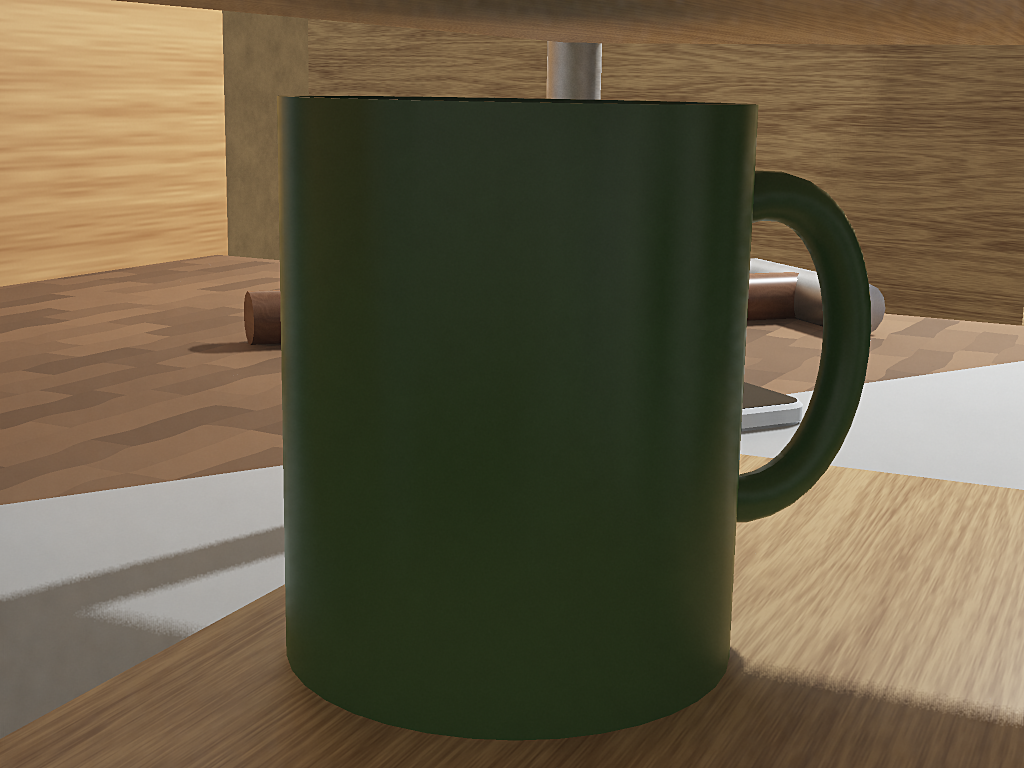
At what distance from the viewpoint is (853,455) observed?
46.5cm

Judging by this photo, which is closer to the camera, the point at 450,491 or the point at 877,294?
the point at 450,491

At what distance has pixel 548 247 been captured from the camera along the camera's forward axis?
218 millimetres

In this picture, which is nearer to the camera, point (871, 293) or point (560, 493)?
point (560, 493)

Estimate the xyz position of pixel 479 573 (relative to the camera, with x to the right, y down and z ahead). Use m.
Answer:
(-0.005, 0.031, 0.229)

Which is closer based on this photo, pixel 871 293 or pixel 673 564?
pixel 673 564

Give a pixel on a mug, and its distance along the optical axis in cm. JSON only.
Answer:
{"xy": [531, 401], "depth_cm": 22.3}

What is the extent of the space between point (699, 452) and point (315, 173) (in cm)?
8.0

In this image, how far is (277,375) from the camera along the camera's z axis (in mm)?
589

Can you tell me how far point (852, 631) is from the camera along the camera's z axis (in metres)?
0.285

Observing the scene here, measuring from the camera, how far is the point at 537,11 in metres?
0.249

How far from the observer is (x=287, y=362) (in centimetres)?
24.9

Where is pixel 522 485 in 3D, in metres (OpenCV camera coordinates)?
(0.002, 0.016, 0.226)

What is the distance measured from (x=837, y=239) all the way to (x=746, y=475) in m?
0.051

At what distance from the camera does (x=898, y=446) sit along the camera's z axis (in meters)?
0.478

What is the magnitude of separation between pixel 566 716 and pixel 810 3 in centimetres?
12.1

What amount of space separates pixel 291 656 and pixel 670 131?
11.9 centimetres

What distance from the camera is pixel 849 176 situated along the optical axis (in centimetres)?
402.2
